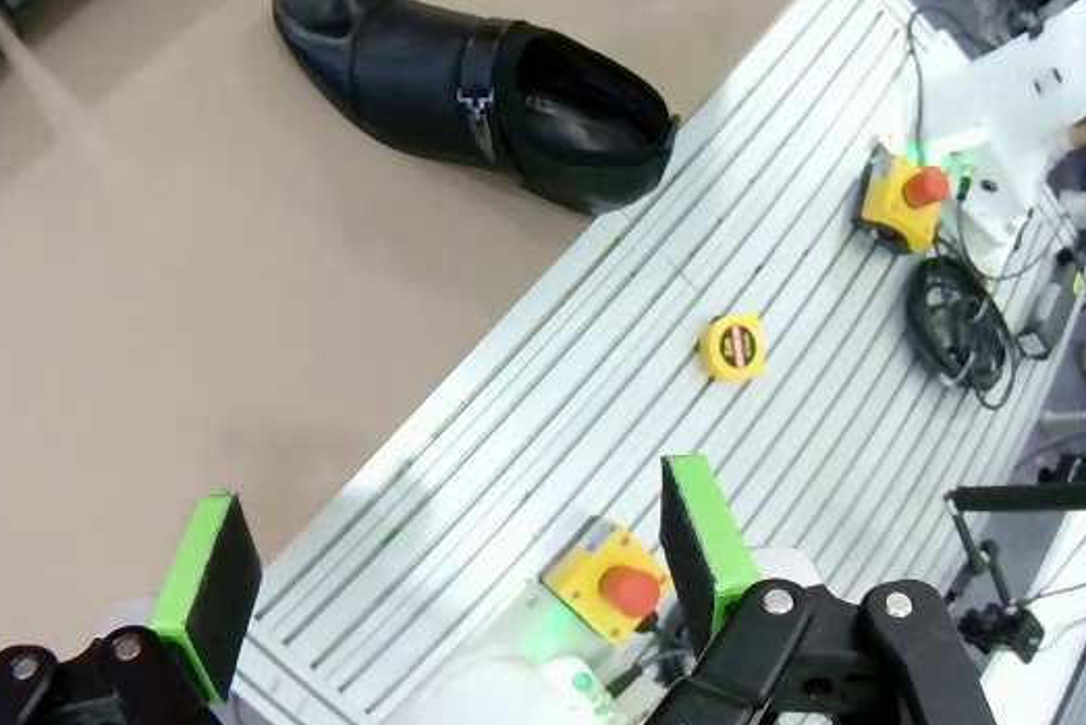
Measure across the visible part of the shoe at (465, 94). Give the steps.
Actual span ≈ 9.3 cm
Edge pixels: (444, 159), (491, 19)
Apparent span = sqrt((491 - 444)^2 + (159 - 19)^2) = 148 px
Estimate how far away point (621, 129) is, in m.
0.453
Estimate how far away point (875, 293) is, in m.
0.712
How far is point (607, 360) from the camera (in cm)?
64.5
